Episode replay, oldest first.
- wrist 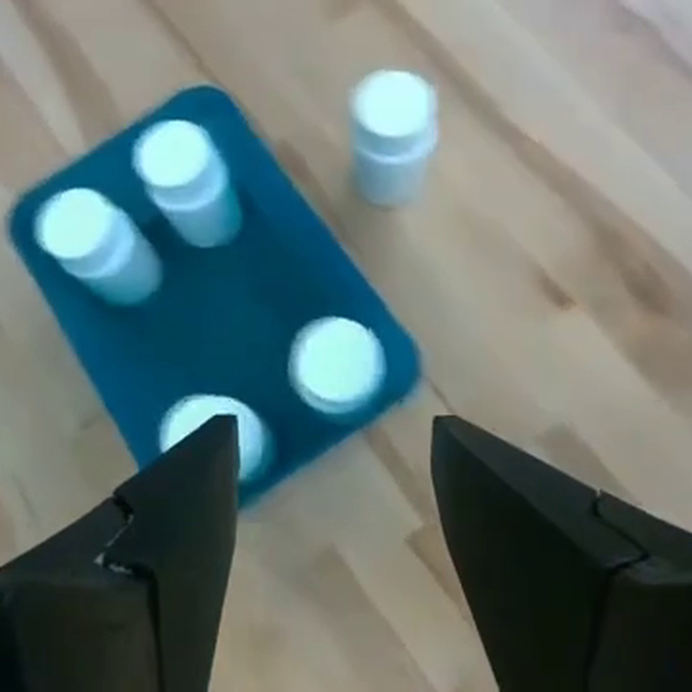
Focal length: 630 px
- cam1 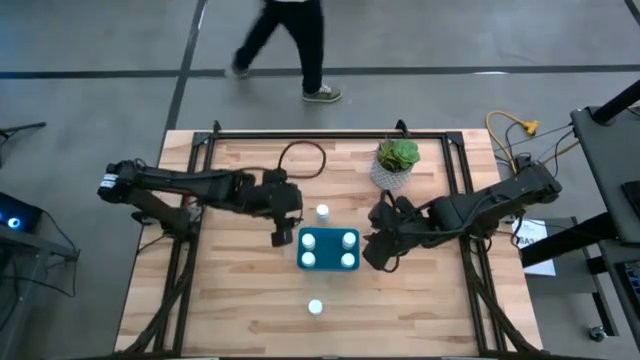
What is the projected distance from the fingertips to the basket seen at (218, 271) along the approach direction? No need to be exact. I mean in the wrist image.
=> ~10 inches.
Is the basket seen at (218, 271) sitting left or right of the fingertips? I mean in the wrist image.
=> Left.
